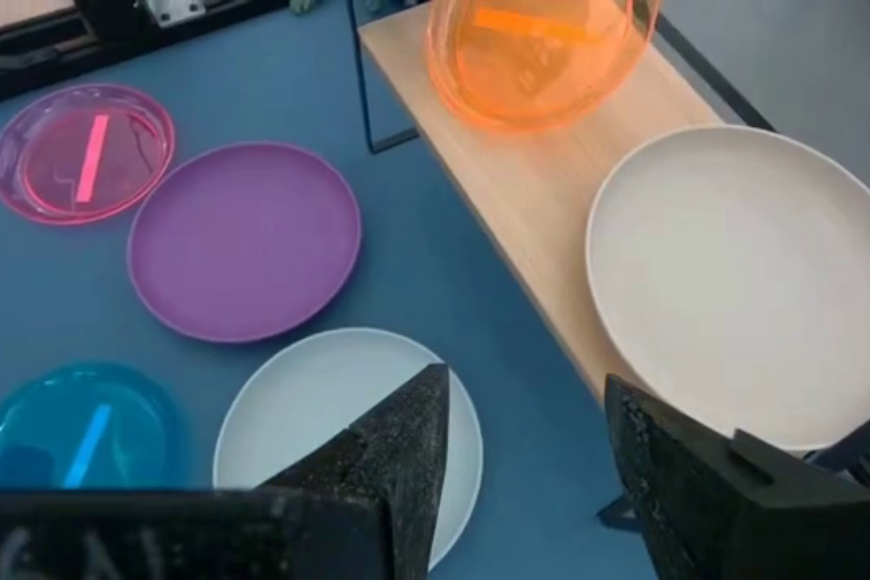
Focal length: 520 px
<question>Nearer to the end effector: the blue translucent plate at (82, 434) or the white plate at (759, 289)? Format: JSON</question>
<answer>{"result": "white plate"}</answer>
<question>depth from camera for the purple plate at (244, 247)
Use centimeters. Format: JSON</question>
<answer>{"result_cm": 46.2}</answer>
<question>Relative to where the hand is now, is the purple plate at (244, 247) left or right? Format: JSON</question>
<answer>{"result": "left"}</answer>
